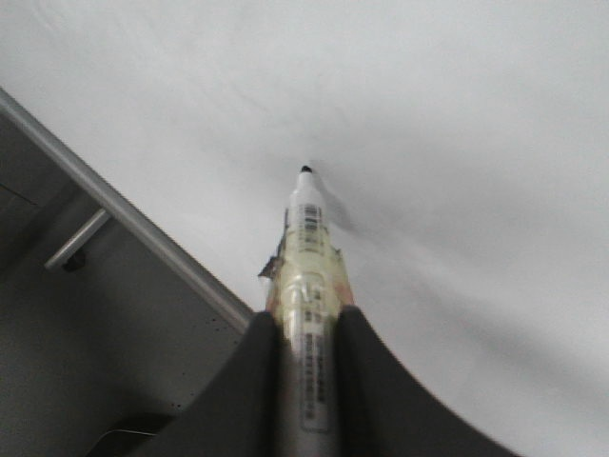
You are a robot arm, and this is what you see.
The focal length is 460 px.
viewer distance to the surface at (126, 114)	23.9 cm
viewer distance to the surface at (66, 60)	24.9 cm
viewer distance to the surface at (461, 178)	14.6 cm
viewer distance to the surface at (511, 41)	12.1 cm
